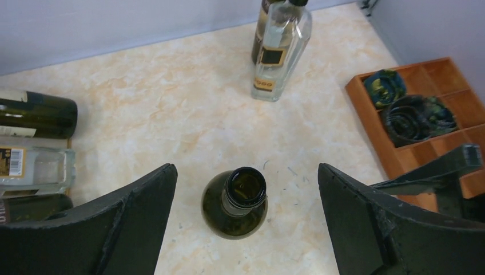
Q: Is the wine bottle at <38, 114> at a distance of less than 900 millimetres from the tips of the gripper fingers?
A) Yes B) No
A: A
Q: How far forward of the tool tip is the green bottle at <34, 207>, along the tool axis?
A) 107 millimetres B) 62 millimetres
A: B
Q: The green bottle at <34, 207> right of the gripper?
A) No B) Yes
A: A
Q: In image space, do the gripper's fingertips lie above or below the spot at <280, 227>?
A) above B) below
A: A
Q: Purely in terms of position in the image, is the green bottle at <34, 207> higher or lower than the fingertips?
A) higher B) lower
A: B
